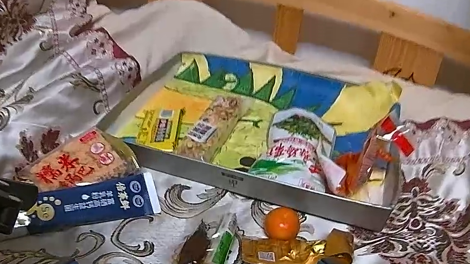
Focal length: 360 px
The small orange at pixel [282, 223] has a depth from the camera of 323 mm.
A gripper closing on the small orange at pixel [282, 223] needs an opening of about 34 mm.
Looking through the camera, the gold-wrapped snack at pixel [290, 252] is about 296 mm away.
